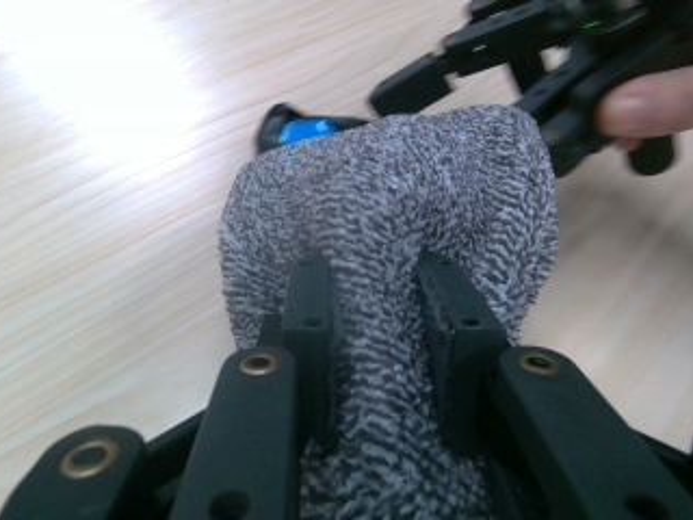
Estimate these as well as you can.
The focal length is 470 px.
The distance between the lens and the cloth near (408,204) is 0.096 metres.
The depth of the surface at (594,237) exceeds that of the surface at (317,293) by 0.176 metres.
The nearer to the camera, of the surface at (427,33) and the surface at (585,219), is the surface at (585,219).
